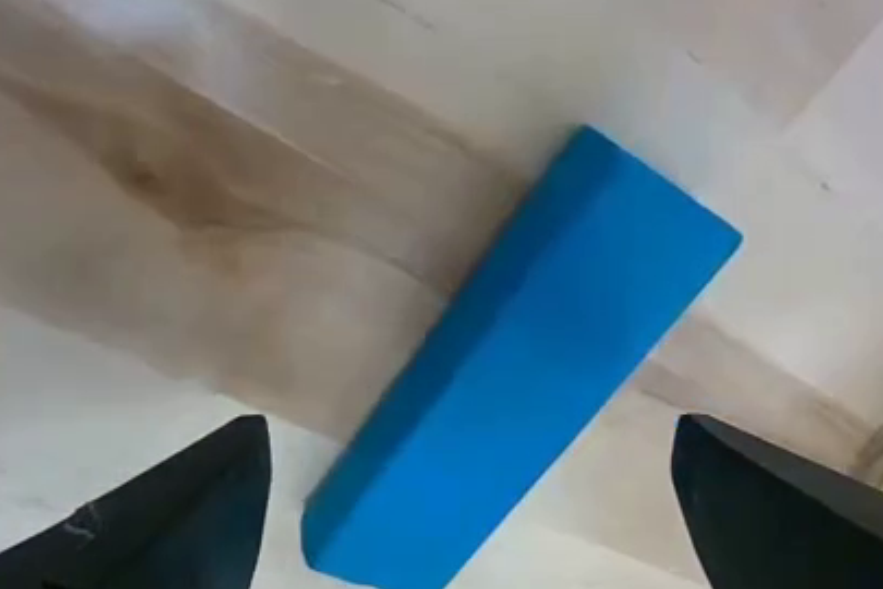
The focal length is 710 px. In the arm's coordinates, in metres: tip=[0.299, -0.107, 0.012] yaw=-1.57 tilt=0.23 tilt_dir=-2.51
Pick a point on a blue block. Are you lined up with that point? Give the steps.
Blue block: pixel (517, 363)
Where the gripper would land: (474, 399)
Gap right in the image ≈ 0.007 m
Gap up in the image ≈ 0.007 m
Image right, in the arm's axes = (cos(yaw), sin(yaw)) = (cos(-1.57), sin(-1.57)) = (0.001, -1.000)
Image up, in the arm's axes = (-sin(yaw), cos(yaw)) = (1.000, 0.001)
Move = gap right × image right + gap up × image up = 0.007 × (0.001, -1.000) + 0.007 × (1.000, 0.001) = (0.007, -0.007) m
Goal = tip + move = (0.299, -0.107) + (0.007, -0.007) = (0.306, -0.114) m
Distance to move = √(0.007² + (-0.007)²) = 0.010 m
Lined up (within 0.02 m)? 0.010 < 0.02, so yes
